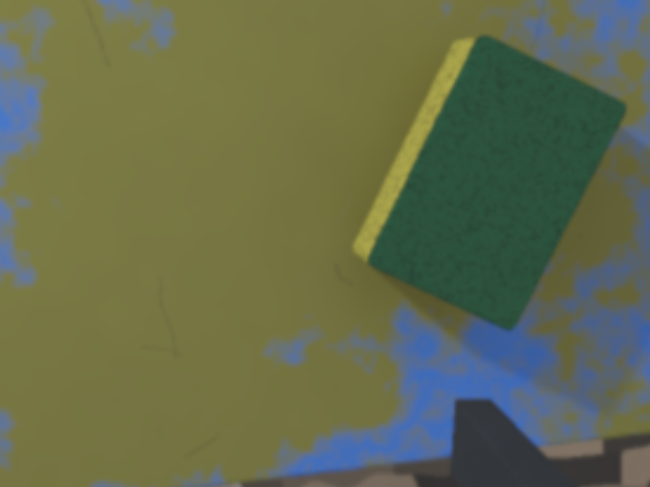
**Question:** Where along the depth axis is the sponge at (488, 179), counting from the camera?
[A] 14.0 inches
[B] 9.8 inches
[C] 20.0 inches
**Answer:** [A] 14.0 inches

**Question:** Find the distance between the spot at pixel (568, 354) and the camera.
[A] 31.7 inches
[B] 8.1 inches
[C] 4.1 inches
[D] 16.0 inches
**Answer:** [D] 16.0 inches

**Question:** How far away does the spot at pixel (253, 222) sit from the point where this was shot?
[A] 52.7 inches
[B] 28.0 inches
[C] 14.9 inches
**Answer:** [C] 14.9 inches

**Question:** Camera distance of the spot at pixel (455, 128)?
[A] 6.6 inches
[B] 13.8 inches
[C] 3.2 inches
[D] 28.8 inches
**Answer:** [B] 13.8 inches

**Question:** Is the spot at pixel (453, 344) more distant from the camera than 30 inches?
[A] No
[B] Yes
**Answer:** [A] No

**Question:** What's the camera depth reading for the spot at pixel (217, 436)?
[A] 66.8 inches
[B] 15.3 inches
[C] 31.9 inches
**Answer:** [B] 15.3 inches

